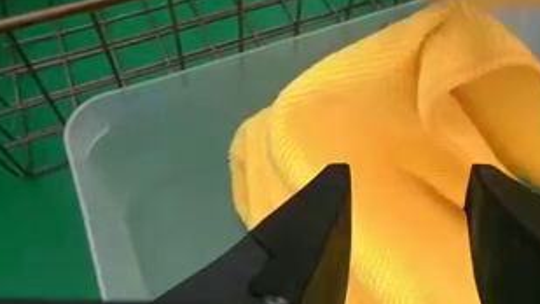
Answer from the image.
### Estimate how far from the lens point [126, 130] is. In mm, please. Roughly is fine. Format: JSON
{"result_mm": 272}

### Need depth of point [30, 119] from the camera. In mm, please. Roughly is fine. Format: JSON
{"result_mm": 335}

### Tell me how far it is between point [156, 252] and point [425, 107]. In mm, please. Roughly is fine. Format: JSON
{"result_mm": 159}

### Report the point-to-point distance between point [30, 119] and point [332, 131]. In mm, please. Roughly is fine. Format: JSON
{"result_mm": 205}

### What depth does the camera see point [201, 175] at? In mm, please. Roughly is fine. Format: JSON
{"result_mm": 307}

